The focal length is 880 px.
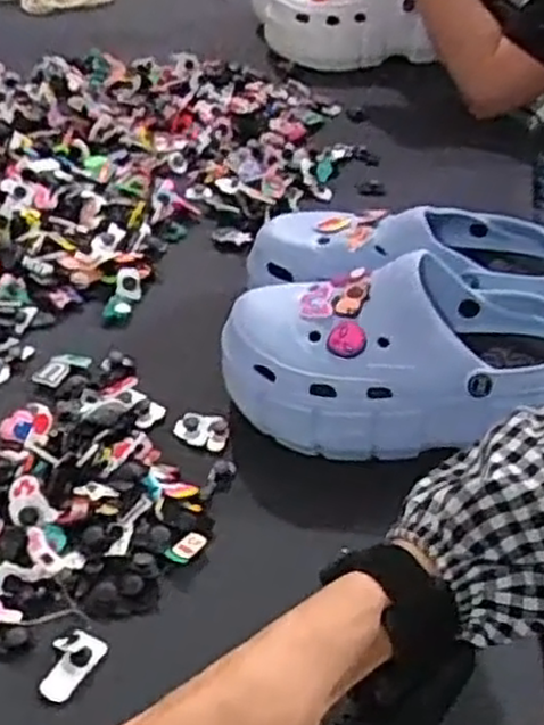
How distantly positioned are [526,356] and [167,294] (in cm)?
30.5

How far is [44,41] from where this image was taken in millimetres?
1295

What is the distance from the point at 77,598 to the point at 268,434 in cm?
16.9

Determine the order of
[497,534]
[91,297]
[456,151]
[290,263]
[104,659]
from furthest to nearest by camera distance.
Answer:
[456,151], [91,297], [290,263], [104,659], [497,534]

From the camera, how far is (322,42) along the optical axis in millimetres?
1093

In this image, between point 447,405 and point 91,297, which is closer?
point 447,405

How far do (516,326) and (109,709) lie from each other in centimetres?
37.0

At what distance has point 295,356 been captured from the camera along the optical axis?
0.57 m

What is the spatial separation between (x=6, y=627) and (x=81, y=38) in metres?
1.01

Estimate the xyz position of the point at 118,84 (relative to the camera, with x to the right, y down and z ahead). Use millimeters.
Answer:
(-174, -317, 1044)

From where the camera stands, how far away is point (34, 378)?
65.8 cm

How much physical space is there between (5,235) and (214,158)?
24.2 cm

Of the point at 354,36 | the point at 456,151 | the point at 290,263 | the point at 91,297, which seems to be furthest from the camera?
the point at 354,36

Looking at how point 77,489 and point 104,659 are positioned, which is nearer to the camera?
point 104,659

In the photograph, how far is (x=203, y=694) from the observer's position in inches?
12.51

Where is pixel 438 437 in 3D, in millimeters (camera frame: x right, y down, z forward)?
(111, 50, 575)

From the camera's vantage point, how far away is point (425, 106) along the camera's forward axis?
1.04m

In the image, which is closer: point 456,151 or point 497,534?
point 497,534

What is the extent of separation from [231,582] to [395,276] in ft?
0.74

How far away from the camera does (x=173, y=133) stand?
3.092 ft

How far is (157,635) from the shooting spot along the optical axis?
0.50 m

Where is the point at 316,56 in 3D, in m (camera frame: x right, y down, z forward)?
(0.056, -0.374, 1.103)

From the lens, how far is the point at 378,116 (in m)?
1.02
